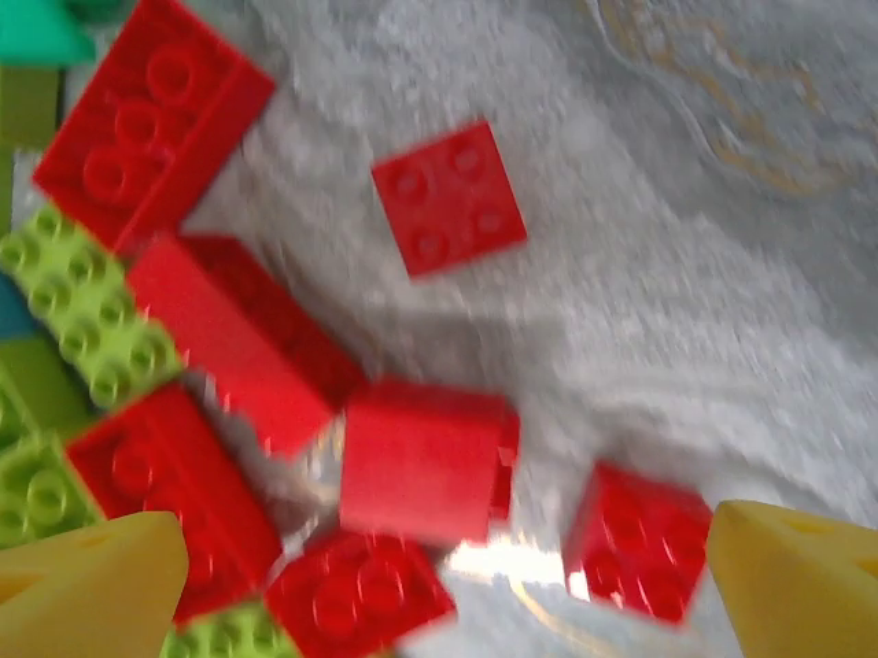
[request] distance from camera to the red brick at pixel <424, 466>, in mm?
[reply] 129 mm
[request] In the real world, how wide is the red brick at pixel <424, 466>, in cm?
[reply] 4.2 cm
